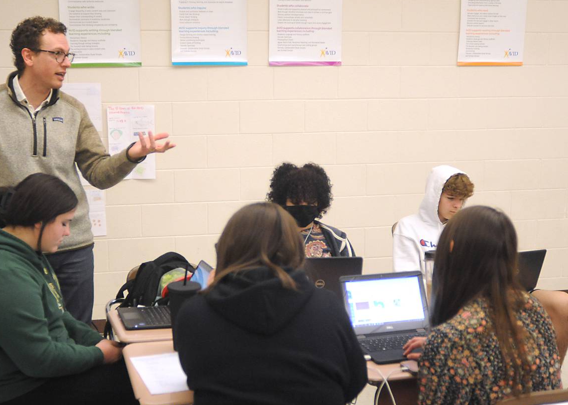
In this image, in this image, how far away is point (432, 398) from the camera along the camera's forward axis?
172cm

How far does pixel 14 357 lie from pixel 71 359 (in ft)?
0.54

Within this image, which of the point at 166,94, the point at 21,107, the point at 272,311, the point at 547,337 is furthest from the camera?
the point at 166,94

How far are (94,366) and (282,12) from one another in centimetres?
254

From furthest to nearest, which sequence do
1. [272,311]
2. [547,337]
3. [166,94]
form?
[166,94], [547,337], [272,311]

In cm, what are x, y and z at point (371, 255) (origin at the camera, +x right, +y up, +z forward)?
(57, -34, 430)

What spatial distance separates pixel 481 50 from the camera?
4247 millimetres

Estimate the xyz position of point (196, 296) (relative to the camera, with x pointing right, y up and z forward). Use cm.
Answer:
(-21, -23, 158)

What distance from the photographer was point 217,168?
3994 mm

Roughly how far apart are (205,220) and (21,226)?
2.08m

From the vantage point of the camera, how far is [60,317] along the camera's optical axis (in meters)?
2.06

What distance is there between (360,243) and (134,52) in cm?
184

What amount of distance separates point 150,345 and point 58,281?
0.68 metres

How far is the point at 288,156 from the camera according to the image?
407 cm

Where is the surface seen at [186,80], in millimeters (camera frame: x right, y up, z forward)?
(-577, 720, 3856)

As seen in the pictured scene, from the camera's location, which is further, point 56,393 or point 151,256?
point 151,256

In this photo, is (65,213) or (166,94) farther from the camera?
(166,94)

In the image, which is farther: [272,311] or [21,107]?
[21,107]

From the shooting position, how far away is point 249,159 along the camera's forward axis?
4.03 m

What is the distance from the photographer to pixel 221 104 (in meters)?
3.93

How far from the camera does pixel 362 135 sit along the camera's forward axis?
13.7 ft

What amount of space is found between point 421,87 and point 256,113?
108 centimetres

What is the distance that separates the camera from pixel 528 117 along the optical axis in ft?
14.5
